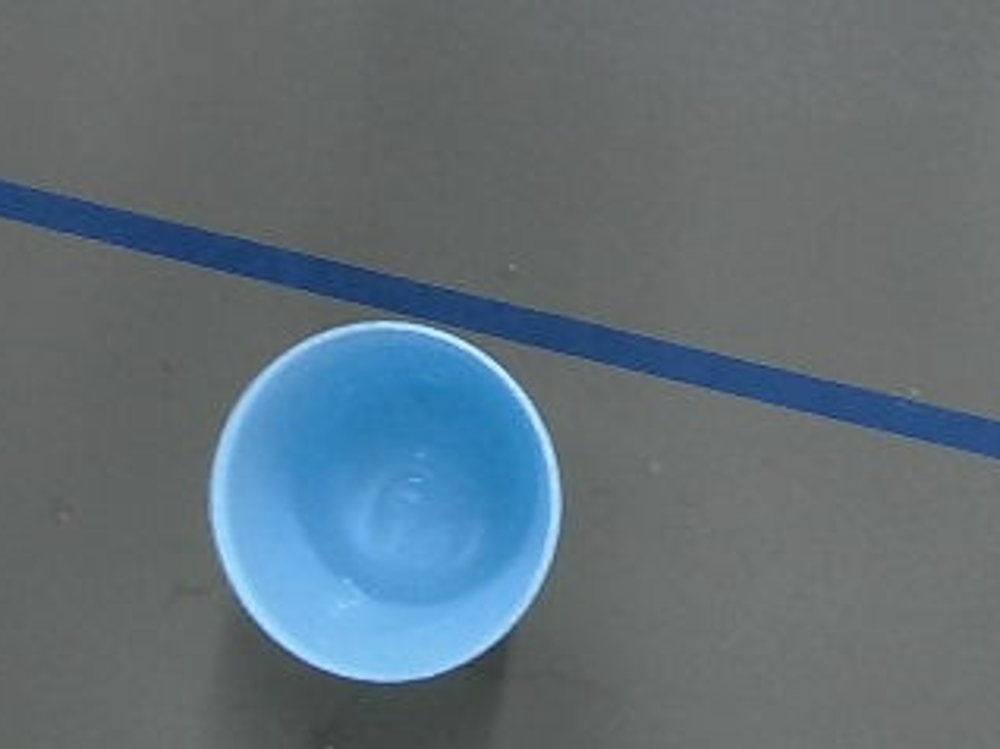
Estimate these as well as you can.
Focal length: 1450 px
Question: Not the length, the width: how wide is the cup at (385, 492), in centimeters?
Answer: To grasp the cup at (385, 492), the gripper must open about 8.6 centimeters.

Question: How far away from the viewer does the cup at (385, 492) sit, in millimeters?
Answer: Along the camera's viewing axis, the cup at (385, 492) is 388 millimeters out.

